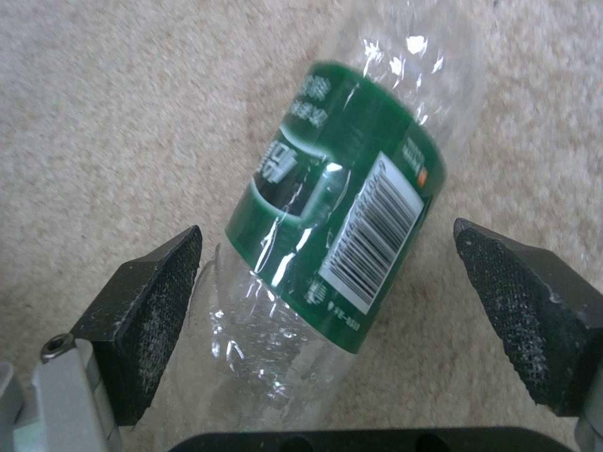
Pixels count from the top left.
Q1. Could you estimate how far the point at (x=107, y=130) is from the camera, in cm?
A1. 17 centimetres.

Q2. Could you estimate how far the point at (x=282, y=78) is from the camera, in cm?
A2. 16 centimetres.

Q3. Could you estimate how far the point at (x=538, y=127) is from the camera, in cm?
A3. 14 centimetres.

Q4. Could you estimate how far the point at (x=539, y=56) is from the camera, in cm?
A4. 15 centimetres.

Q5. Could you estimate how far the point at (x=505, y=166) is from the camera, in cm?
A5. 14 centimetres.

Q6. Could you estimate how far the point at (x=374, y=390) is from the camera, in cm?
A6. 14 centimetres.

